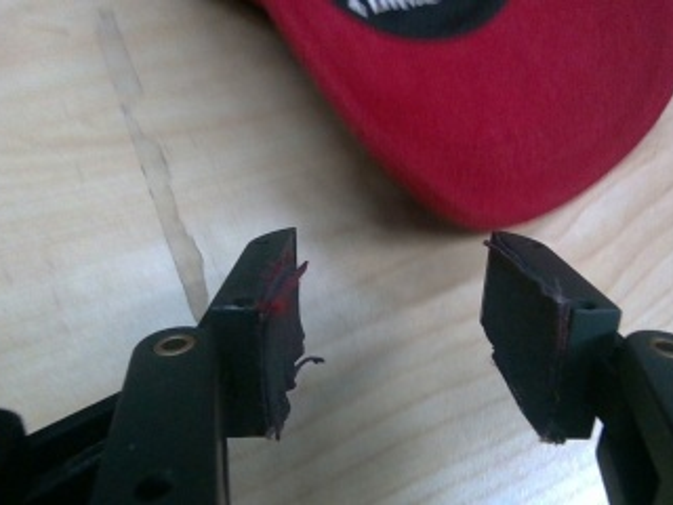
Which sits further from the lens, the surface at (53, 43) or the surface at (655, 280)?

The surface at (53, 43)

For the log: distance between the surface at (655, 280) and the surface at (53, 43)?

Roughly 24.5 centimeters

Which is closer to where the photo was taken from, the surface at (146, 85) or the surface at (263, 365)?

The surface at (263, 365)

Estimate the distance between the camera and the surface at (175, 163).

Roughly 16.5 centimeters

